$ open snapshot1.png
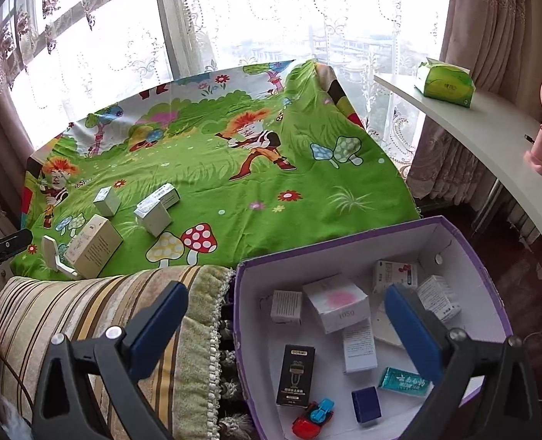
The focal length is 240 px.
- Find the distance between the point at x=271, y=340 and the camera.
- approximately 311 mm
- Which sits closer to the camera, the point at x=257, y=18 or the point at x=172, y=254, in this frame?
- the point at x=172, y=254
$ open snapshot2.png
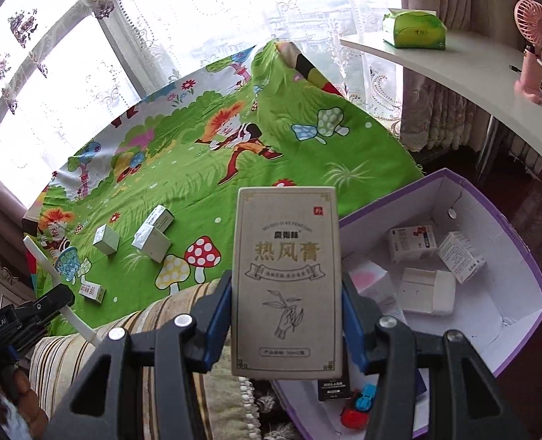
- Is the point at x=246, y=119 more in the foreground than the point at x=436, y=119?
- yes
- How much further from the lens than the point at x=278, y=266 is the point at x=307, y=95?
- approximately 263 mm
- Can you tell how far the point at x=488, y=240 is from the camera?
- approximately 215 mm
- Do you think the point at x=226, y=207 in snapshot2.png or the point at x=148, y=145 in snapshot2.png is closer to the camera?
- the point at x=226, y=207 in snapshot2.png
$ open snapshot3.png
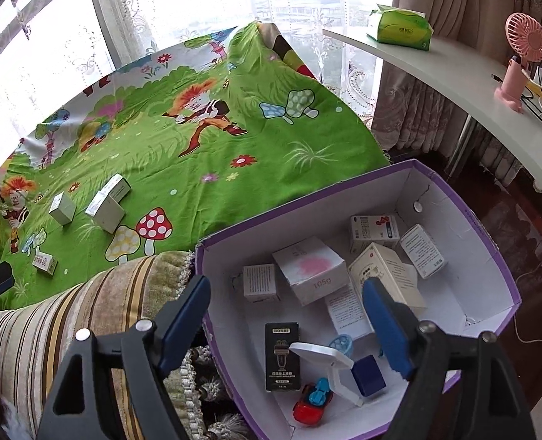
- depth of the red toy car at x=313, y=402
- approximately 203 mm
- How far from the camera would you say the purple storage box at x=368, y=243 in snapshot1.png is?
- approximately 297 mm
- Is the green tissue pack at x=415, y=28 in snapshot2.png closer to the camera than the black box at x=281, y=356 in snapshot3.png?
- no
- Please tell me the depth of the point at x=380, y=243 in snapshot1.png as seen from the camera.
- approximately 303 mm
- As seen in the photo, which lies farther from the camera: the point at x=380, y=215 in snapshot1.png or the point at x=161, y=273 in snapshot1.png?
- the point at x=380, y=215 in snapshot1.png
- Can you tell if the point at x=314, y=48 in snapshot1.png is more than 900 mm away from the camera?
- no
